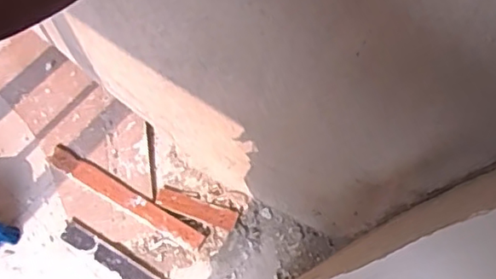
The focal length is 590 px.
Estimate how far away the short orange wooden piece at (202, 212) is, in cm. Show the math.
Endpoints: (157, 195), (237, 223)
Actual size ~ 20.3 cm
Size in the image = sqrt((237 - 157)**2 + (223 - 195)**2) = 85 px
Depth = focal length * actual size / size in the image = 590 * 20.3 / 85 = 140.9 cm
